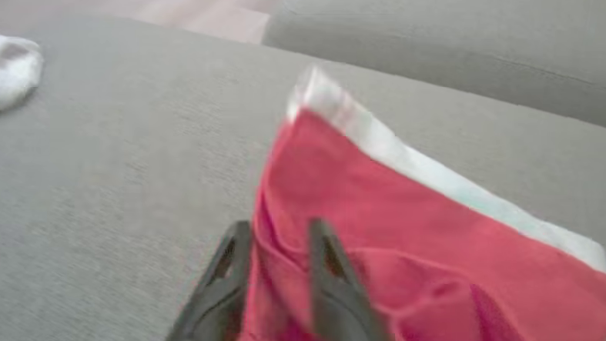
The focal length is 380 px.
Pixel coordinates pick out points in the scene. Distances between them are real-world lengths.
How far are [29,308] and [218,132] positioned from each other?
6.42 inches

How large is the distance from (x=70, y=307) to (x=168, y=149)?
121 mm

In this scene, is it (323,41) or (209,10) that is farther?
(209,10)

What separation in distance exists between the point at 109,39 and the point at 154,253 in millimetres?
281

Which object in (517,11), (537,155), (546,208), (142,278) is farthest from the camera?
(517,11)

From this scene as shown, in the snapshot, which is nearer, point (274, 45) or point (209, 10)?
point (274, 45)

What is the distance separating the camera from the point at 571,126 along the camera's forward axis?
0.325 m

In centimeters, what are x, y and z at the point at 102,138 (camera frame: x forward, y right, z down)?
(28.1, -15.2, -2.4)

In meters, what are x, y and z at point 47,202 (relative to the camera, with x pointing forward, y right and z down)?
(0.239, -0.167, 0.021)

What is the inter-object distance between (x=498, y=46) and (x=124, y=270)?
1.533ft

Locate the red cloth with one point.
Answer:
[457, 251]

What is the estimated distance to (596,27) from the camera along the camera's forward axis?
1.656 feet

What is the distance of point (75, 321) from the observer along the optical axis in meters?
0.191

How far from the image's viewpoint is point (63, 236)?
0.223 meters

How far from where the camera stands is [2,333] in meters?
0.186

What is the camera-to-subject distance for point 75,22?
16.41 inches

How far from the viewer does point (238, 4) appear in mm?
1266

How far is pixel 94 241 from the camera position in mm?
221
